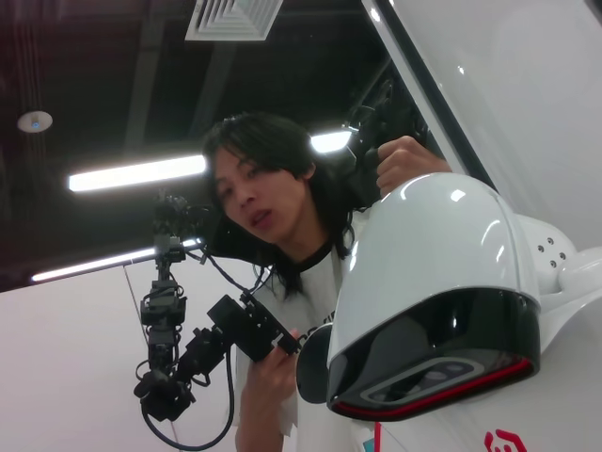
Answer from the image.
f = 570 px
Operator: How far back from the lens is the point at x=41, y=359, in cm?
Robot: Depth: 135.5 centimetres.
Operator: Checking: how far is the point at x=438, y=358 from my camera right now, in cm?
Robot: Maybe 25.2 centimetres.
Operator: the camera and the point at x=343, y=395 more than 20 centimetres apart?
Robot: yes
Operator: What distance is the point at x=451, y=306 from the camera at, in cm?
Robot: Around 24.9 centimetres.
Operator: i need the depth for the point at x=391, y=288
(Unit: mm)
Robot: I'd say 287 millimetres.
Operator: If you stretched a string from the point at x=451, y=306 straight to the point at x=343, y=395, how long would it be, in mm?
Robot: I'd say 95 millimetres.
